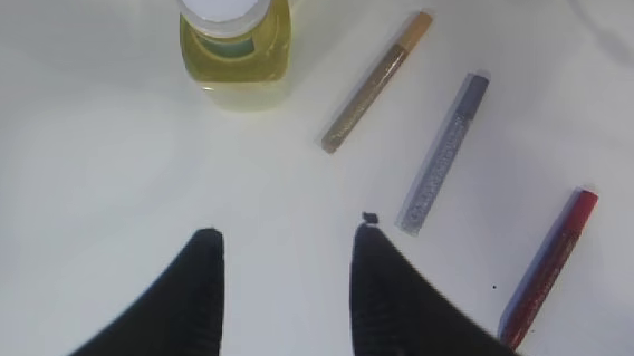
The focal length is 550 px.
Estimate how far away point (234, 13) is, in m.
0.225
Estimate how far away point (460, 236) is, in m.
0.412
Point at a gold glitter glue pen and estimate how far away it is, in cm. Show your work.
Position in the image: (396, 55)
Opposite edges: (325, 149), (427, 13)
Size in the image = √((427 − 325)² + (149 − 13)²) = 170 px
Actual size ≈ 13.1 cm
Depth = focal length × actual size / size in the image = 550 × 13.1 / 170 = 42.4 cm
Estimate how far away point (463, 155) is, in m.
0.418
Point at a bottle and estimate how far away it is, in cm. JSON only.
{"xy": [236, 25], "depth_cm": 23.0}
